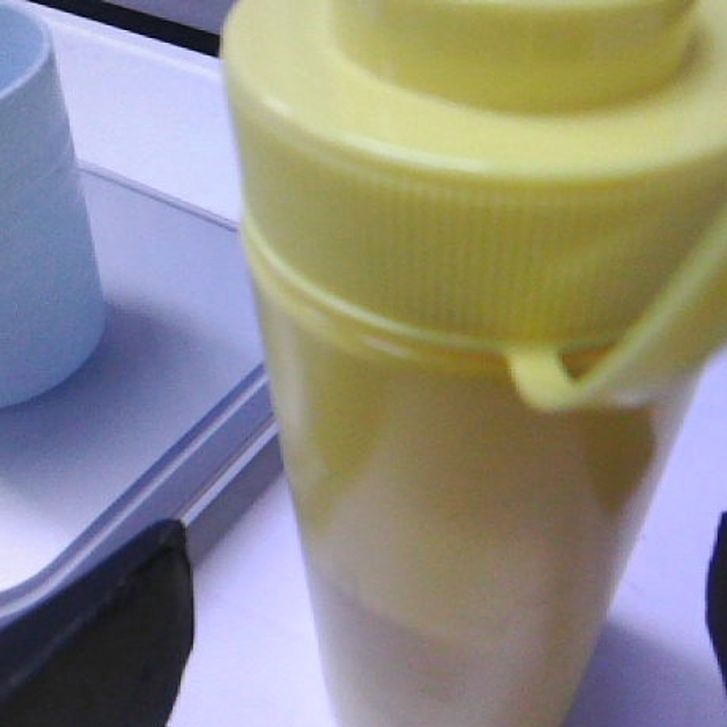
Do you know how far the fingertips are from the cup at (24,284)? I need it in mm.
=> 131
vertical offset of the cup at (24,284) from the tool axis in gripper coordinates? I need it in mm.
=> up 24
